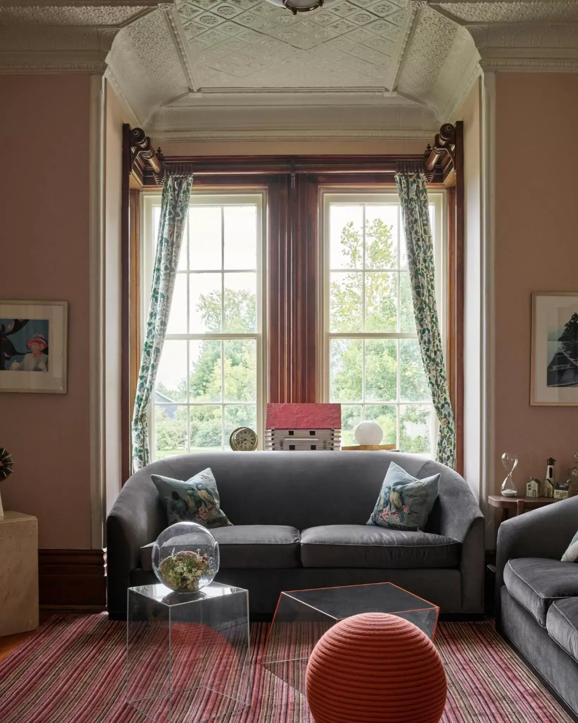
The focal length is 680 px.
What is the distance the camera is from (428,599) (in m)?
4.12

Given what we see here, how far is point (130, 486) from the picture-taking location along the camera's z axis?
4.45 m

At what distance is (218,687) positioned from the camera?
315cm

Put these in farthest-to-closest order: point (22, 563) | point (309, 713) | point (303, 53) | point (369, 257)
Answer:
point (369, 257) → point (303, 53) → point (22, 563) → point (309, 713)

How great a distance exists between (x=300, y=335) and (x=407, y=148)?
1.83 m

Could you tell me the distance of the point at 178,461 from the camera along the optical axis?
504cm

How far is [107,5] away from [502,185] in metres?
2.81

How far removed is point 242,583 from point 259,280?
2.63 metres

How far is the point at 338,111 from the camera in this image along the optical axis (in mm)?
5703

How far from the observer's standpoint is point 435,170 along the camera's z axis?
5.69 m

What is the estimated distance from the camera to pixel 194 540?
3.14 metres

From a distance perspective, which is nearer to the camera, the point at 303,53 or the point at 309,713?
the point at 309,713

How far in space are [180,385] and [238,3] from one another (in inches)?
116

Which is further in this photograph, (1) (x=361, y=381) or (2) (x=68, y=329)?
(1) (x=361, y=381)

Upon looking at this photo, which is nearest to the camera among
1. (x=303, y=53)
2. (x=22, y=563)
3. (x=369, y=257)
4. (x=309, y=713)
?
(x=309, y=713)

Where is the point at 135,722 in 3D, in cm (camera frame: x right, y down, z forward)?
(-66, 154, 292)

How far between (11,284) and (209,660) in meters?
2.85

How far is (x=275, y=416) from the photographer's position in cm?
527

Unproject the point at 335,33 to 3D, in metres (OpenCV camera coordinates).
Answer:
(0.32, -2.25, 4.68)

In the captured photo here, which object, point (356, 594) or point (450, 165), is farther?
point (450, 165)

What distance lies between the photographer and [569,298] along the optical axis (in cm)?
458

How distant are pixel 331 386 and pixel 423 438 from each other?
0.89m

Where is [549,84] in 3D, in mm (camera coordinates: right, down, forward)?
(1780, -1893, 4656)
